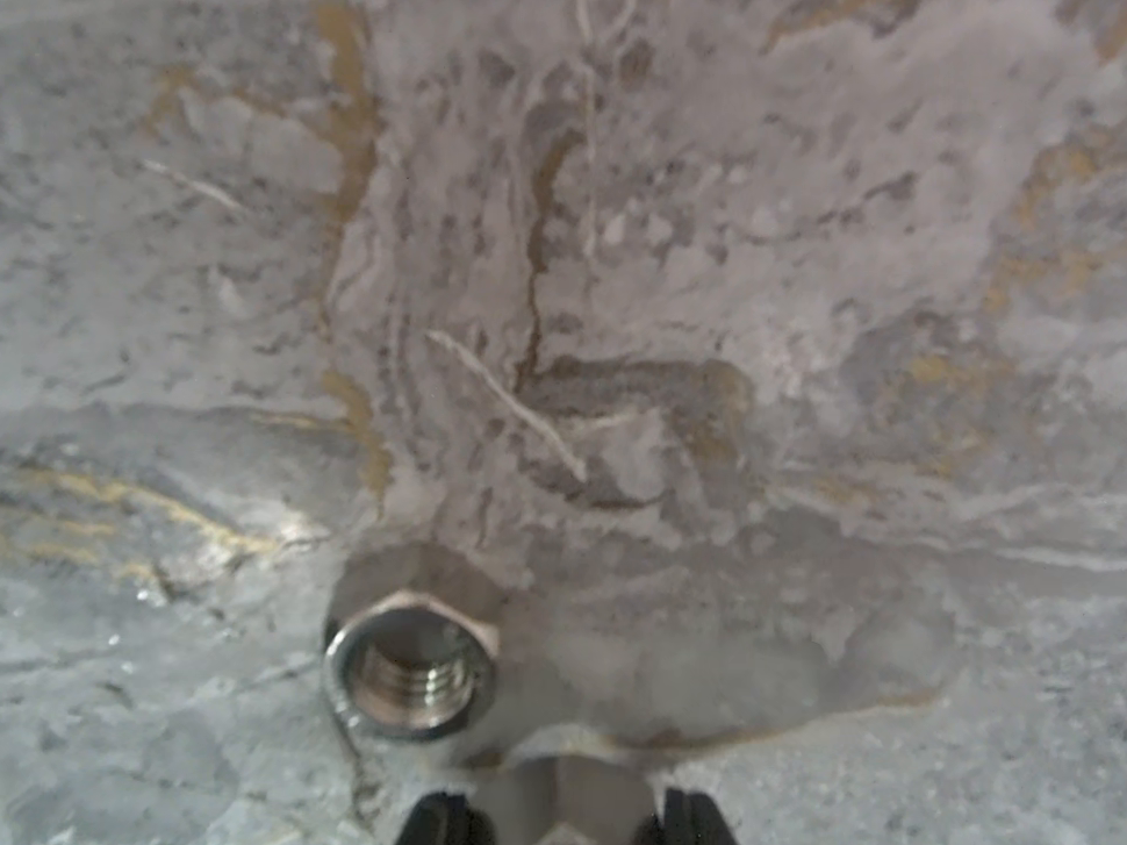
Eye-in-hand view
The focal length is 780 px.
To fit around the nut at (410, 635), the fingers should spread 2.0 cm.
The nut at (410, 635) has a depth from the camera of 9.1 cm.
